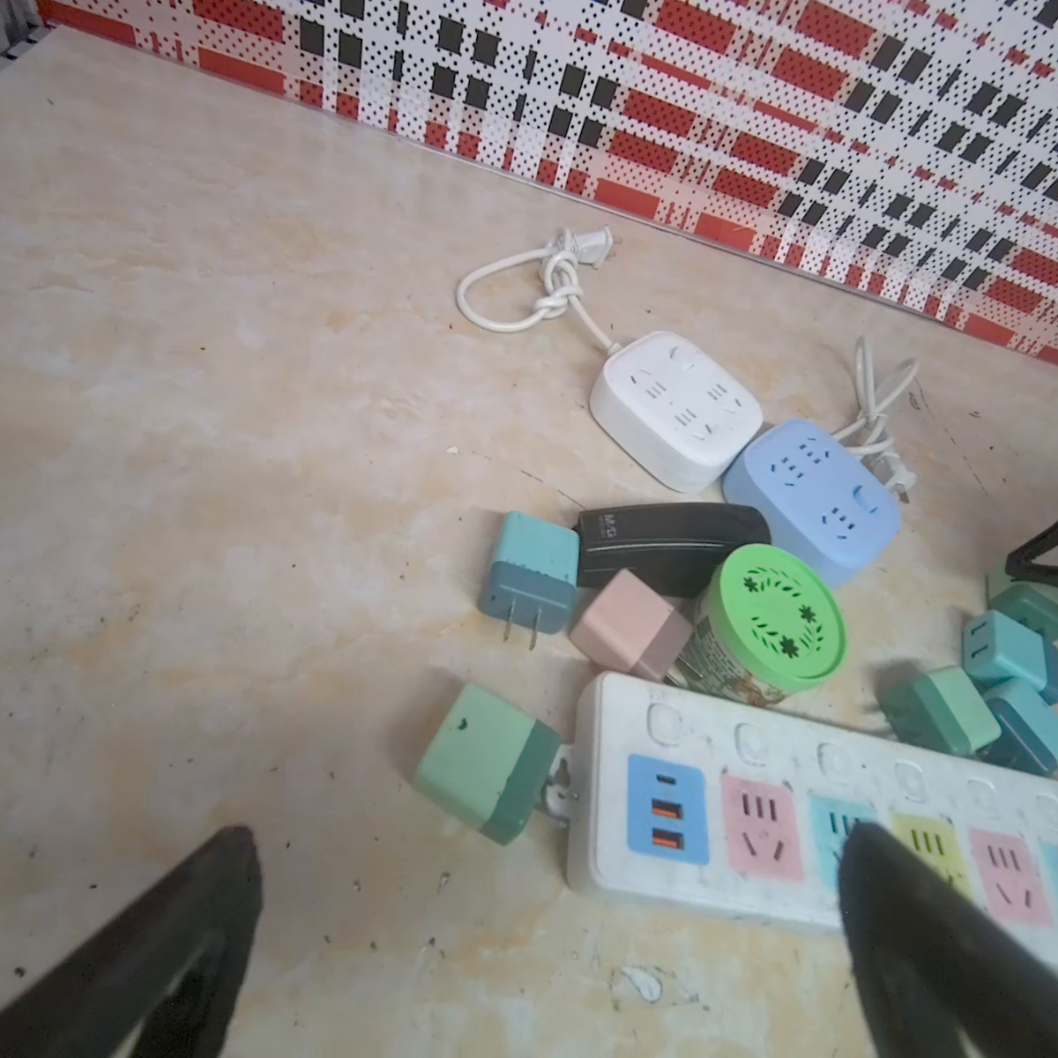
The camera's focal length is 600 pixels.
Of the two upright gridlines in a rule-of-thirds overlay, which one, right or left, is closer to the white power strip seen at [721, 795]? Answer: right
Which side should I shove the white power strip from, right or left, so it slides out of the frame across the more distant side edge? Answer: right
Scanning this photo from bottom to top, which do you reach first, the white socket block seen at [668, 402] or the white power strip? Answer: the white power strip
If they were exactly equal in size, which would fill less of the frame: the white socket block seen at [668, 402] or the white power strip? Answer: the white socket block
